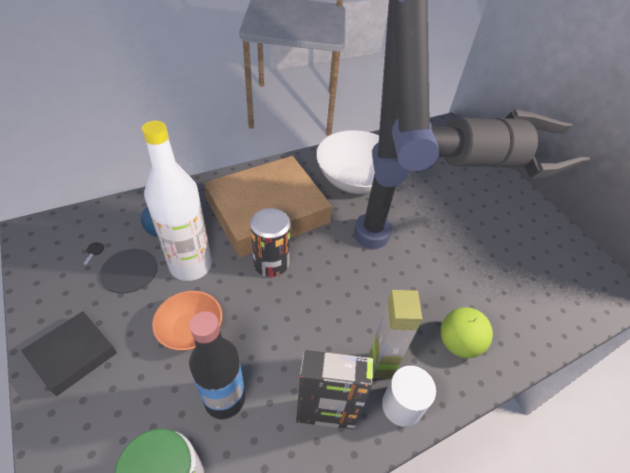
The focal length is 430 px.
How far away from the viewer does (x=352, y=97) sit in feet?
7.746

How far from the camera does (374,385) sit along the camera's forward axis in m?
0.678

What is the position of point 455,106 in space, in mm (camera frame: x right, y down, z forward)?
(392, -364, 1177)

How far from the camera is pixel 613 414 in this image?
130.2cm

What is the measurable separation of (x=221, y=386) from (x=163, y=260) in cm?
34.3

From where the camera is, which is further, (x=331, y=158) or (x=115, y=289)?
(x=331, y=158)

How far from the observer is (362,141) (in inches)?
39.62

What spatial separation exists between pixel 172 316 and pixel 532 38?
91.7cm

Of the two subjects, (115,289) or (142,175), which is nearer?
(115,289)

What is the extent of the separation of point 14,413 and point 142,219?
346mm

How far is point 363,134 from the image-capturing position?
39.32 inches

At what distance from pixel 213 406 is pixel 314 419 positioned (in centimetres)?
14.2

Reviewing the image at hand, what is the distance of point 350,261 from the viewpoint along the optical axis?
83.3 centimetres

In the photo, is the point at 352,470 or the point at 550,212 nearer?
the point at 352,470

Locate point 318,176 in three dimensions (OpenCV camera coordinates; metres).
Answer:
(0.009, -0.137, 0.983)

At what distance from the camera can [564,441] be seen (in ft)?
4.079

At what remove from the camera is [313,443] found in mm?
619
